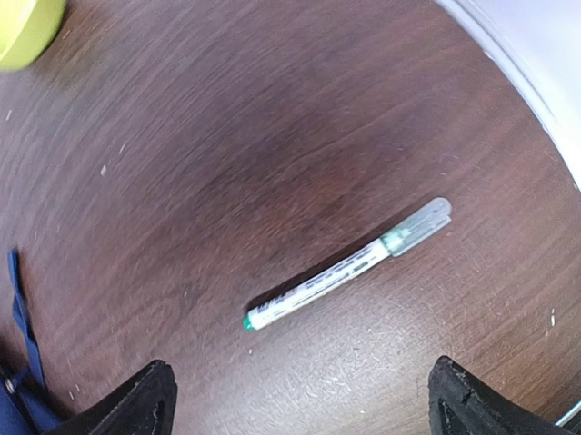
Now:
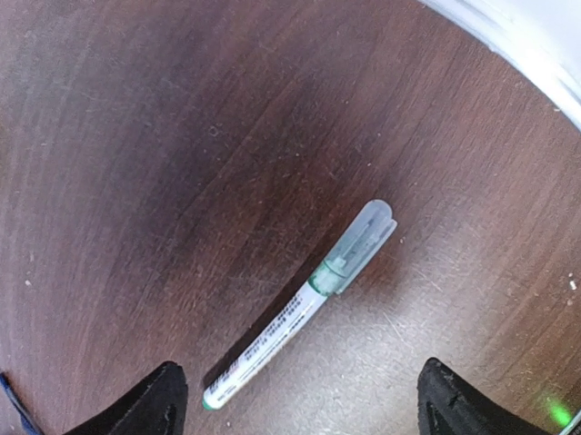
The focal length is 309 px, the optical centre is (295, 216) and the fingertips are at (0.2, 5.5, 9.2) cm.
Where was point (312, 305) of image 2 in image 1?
[376, 256]
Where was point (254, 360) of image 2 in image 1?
[313, 289]
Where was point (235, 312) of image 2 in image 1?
[308, 249]
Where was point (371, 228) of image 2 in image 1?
[433, 216]
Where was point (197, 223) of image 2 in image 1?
[308, 170]
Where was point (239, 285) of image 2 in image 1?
[322, 227]
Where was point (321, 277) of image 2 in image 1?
[391, 237]
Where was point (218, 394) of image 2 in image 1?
[265, 314]
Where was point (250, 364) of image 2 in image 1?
[307, 293]
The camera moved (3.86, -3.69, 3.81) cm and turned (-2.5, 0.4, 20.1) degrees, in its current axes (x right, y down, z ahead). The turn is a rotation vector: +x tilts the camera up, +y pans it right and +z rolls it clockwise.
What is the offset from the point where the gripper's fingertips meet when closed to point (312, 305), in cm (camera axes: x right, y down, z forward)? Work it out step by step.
Match in image 1: (376, 256)
Lens distortion: small
Corrected for the turn = (376, 256) rotated by (2.5, -0.4, -20.1) degrees = (380, 213)
Disparity in y = 213 - 305 = -92 px
Pixels from centre = 213 - 216 = -3 px
Depth = (focal length * move down - pixels from centre * move ahead) / disparity = (309 * (-3.69) - (-3) * 3.81) / (-92) = (-1140.21 - (-11.43)) / (-92) = -1128.78 / (-92) = 12.3 cm
Right of the camera ≈ 0.7 cm
Down from the camera ≈ 3.7 cm
From the fingertips = (right, down, depth) - fingertips = (0.7, 3.7, 12.3) - (0.2, 5.5, 9.2) = (0.5, -1.8, 3.1) cm
Between the fingers? no
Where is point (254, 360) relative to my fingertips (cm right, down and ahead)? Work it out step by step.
Match in image 1: (313, 289)
Lens distortion: too large to triangulate
Depth ≈ 12.6 cm
Right of the camera ≈ -1.8 cm
Down from the camera ≈ 6.4 cm
From the fingertips = (right, down, depth) - fingertips = (-1.8, 6.4, 12.6) - (0.2, 5.5, 9.2) = (-2.0, 0.9, 3.4) cm
Between the fingers? no
